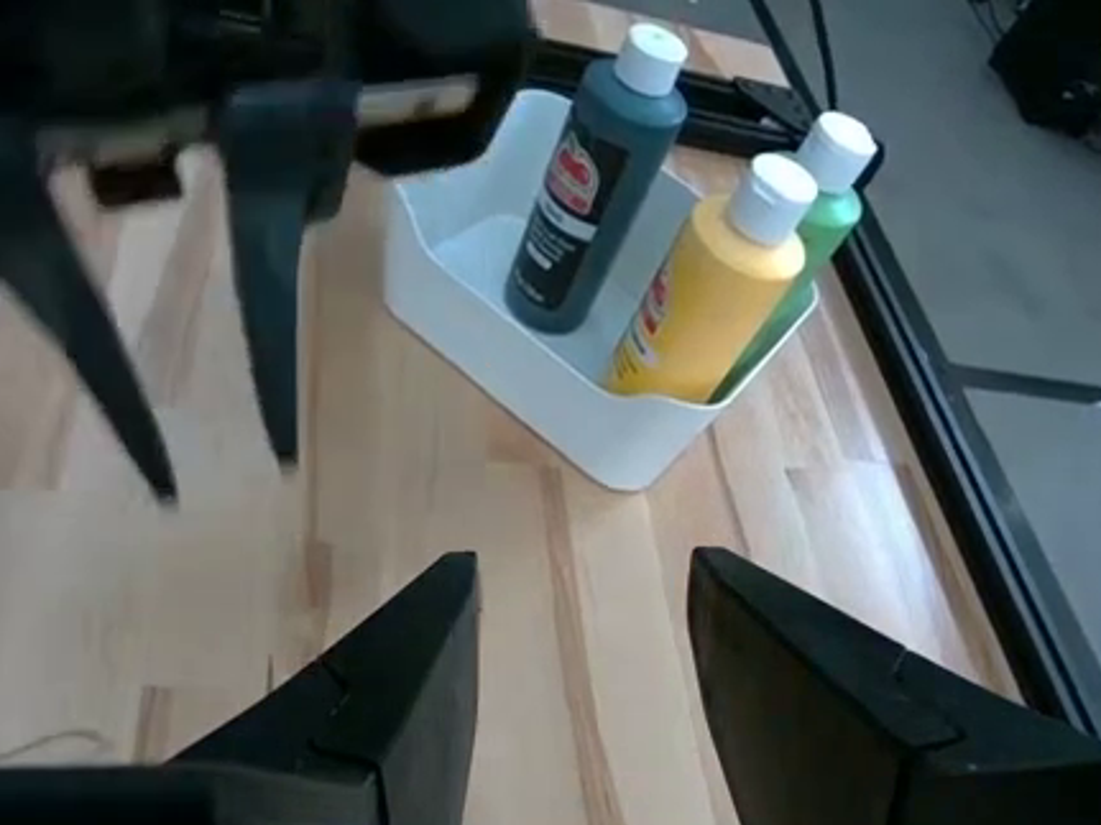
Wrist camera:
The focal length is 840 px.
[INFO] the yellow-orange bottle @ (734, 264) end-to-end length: 108 millimeters.
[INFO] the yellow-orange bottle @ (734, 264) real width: 46 millimeters.
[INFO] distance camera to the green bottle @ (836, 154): 339 millimeters.
